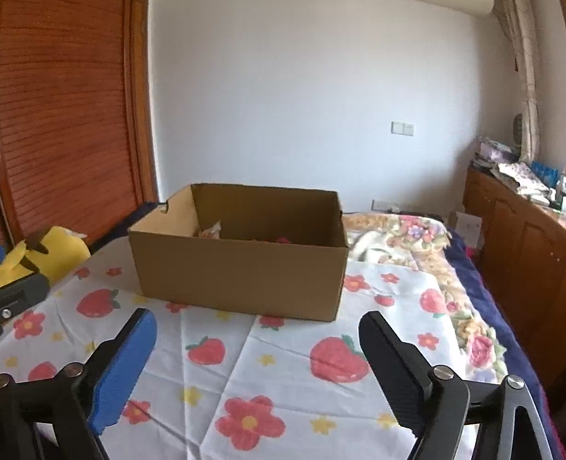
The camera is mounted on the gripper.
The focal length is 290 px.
### Report the depth value at the spot at pixel 95,334. Give it in cm. No need to be exact. Reply in plain English.
Around 32 cm.

### Report the depth value at the spot at pixel 374,61. Give it in cm. No need to be exact. Reply in plain English.
Around 163 cm.

### Report the depth value at the spot at pixel 328,218. Give it in cm. No need to be exact. Reply in plain English.
Around 55 cm.

